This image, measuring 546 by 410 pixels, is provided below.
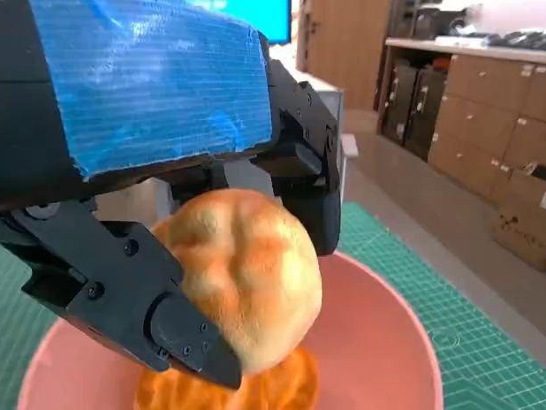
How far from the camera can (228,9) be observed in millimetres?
1127

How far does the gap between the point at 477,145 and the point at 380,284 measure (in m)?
2.241

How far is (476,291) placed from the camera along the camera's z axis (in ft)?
4.663

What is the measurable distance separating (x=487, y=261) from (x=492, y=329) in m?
1.510

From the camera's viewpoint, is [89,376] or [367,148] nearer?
[89,376]

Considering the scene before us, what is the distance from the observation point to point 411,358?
183mm

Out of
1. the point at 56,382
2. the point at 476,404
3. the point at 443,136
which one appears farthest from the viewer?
the point at 443,136

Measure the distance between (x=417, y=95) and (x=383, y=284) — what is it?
9.453 feet

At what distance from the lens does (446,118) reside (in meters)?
2.339

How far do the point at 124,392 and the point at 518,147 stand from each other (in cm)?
216.3

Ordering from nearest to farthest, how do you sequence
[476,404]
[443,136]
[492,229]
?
1. [476,404]
2. [492,229]
3. [443,136]

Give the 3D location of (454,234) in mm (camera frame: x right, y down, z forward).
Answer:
(944, 154, 1796)

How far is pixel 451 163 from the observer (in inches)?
90.69

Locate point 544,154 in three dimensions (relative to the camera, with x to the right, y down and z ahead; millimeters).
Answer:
(1320, -247, 1676)

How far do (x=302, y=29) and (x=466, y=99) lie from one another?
2261 millimetres

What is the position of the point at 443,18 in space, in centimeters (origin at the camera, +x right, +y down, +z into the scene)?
(134.9, -147.6, 273.9)

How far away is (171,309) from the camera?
8.6 centimetres

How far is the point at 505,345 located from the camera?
0.988 feet

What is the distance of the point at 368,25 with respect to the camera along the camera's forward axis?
3.638 meters

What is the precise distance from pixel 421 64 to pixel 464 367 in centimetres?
302.1

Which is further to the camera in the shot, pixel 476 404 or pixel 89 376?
pixel 476 404

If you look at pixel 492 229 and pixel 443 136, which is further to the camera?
pixel 443 136

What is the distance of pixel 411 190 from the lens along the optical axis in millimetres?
2258
